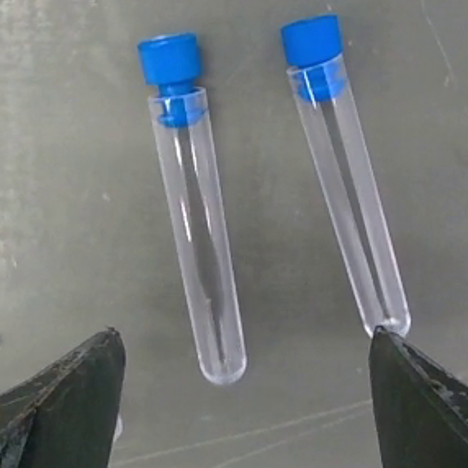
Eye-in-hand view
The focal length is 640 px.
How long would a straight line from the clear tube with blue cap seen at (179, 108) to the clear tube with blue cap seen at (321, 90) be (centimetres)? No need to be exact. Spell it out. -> three centimetres
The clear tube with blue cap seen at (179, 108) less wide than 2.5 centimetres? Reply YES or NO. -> YES
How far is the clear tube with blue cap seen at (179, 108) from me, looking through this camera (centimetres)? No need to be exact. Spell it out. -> fourteen centimetres
